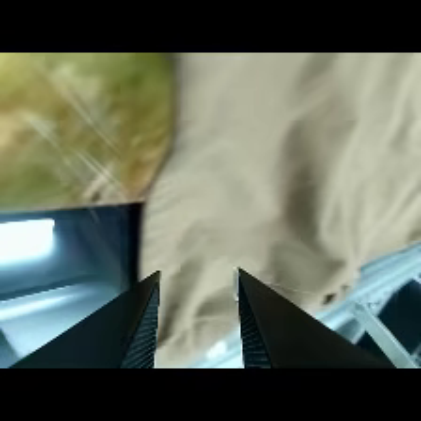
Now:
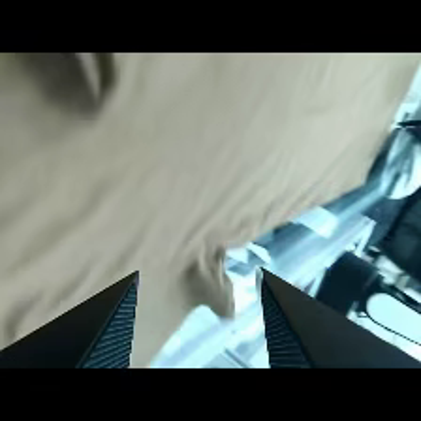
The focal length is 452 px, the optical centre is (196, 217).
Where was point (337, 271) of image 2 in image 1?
[403, 298]
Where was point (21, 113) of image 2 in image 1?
out of view
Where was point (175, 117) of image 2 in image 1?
out of view
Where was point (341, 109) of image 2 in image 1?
out of view
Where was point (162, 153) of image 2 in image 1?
out of view
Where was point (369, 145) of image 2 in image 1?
out of view
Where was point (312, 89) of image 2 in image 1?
out of view
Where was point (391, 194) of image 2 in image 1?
out of view
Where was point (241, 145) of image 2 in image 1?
out of view
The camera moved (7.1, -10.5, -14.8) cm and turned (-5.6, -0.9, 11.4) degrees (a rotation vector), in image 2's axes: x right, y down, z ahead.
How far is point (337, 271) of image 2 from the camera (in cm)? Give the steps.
In image 1: (403, 298)
Lens distortion: small
Corrected for the turn = (403, 298) rotated by (5.6, 0.9, -11.4) degrees = (417, 211)
Parallax in x = 417 - 337 = 80 px
Pixels from centre = 417 - 196 = 221 px
Depth = (focal length × move right - pixels from centre × move ahead) / parallax = (452 × 7.1 - 221 × (-14.8)) / 80 = (3209.2 - (-3270.8)) / 80 = 6480 / 80 = 81.0 cm
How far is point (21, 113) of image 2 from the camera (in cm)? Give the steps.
In image 1: out of view, so can't triangulate
Depth by eye ≈ 20.4 cm
